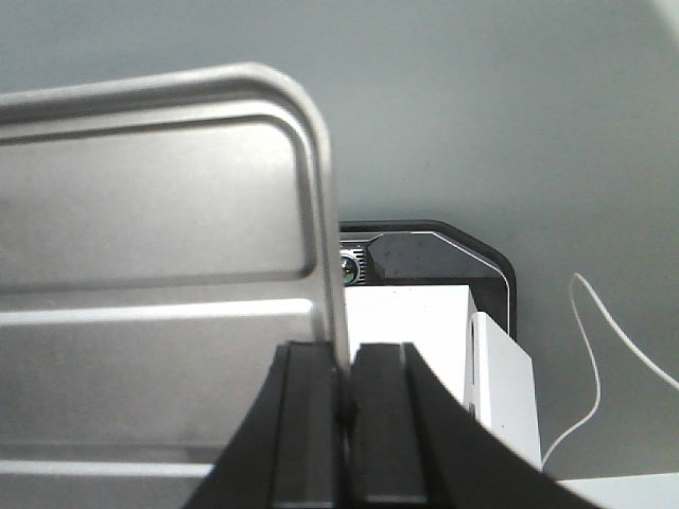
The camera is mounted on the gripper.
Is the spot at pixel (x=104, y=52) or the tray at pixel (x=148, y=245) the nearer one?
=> tray at pixel (x=148, y=245)
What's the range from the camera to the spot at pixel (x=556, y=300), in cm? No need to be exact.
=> 96
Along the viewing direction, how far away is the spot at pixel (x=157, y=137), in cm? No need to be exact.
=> 13
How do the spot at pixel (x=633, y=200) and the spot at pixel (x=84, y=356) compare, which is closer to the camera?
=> spot at pixel (x=84, y=356)
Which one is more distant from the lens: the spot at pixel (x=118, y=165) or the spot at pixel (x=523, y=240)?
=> spot at pixel (x=523, y=240)
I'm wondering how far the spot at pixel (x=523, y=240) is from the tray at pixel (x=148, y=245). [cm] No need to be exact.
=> 88
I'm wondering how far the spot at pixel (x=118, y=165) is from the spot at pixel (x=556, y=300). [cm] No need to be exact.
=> 95
